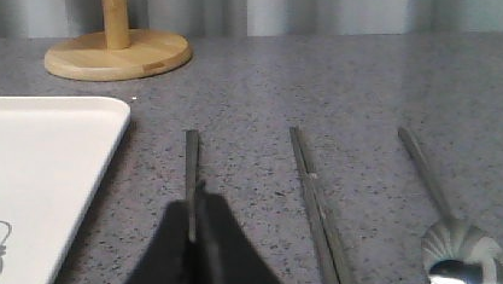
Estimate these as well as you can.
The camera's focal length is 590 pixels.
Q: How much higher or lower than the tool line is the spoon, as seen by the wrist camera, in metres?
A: down 0.105
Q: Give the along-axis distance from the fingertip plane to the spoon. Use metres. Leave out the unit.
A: 0.130
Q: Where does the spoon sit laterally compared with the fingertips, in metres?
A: right 0.125
